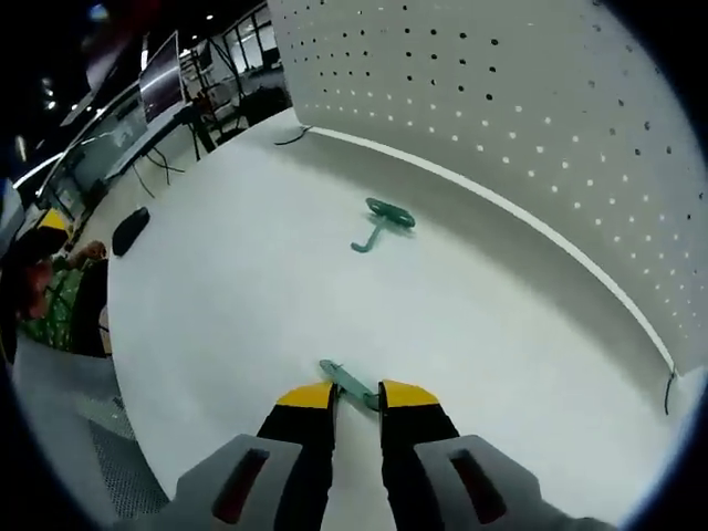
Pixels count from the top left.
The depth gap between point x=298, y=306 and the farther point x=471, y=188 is 5 cm.
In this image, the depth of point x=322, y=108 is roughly 27 cm.
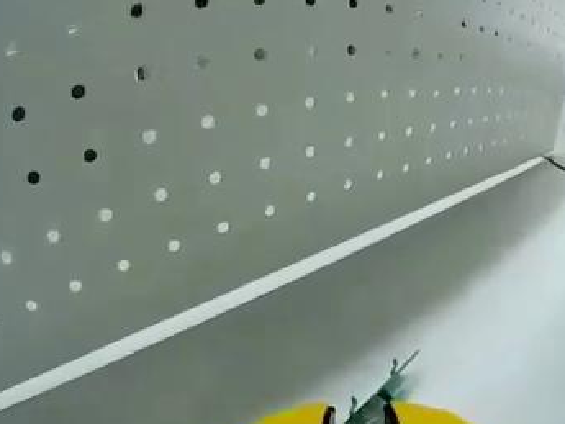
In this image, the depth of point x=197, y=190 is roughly 15 cm.
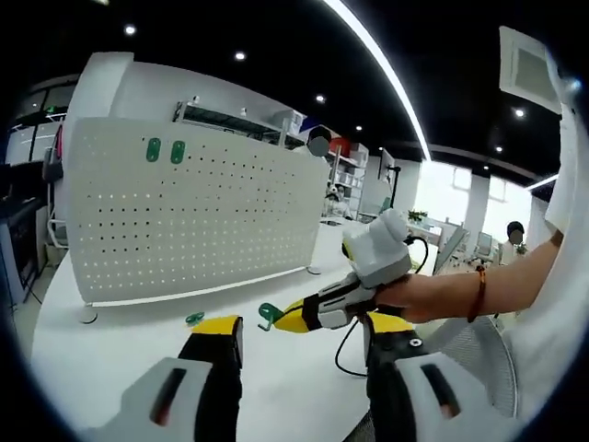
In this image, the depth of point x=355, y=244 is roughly 20 cm.
